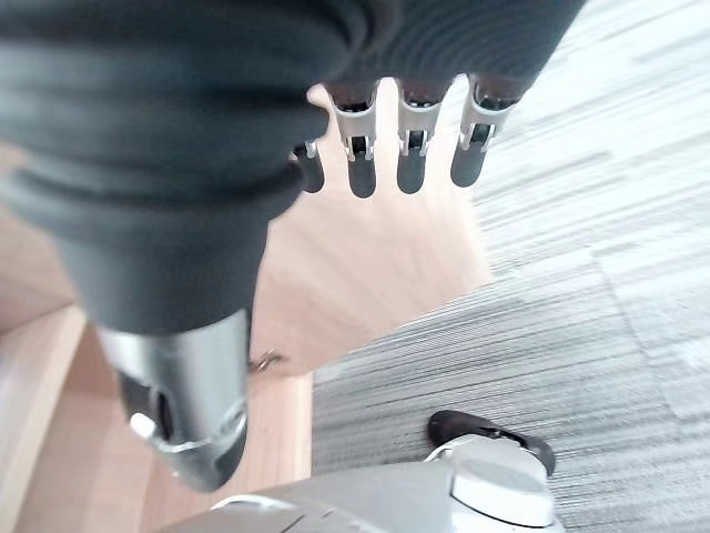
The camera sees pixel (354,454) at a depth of 61.5 cm.
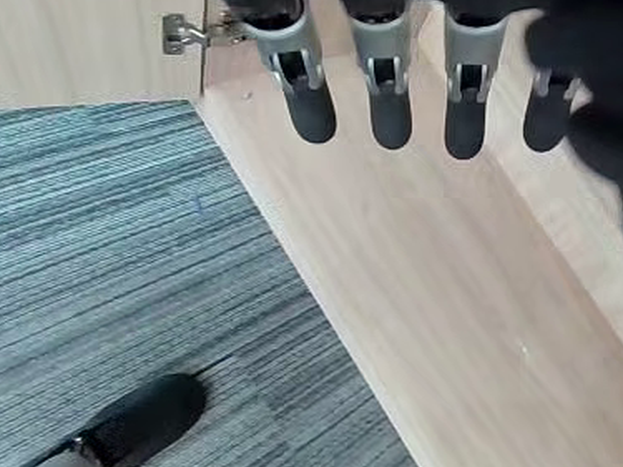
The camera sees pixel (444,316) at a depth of 57.2 cm.
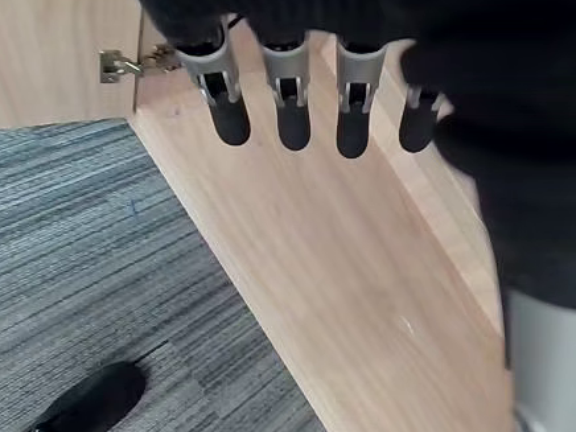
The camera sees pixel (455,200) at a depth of 59.1 cm.
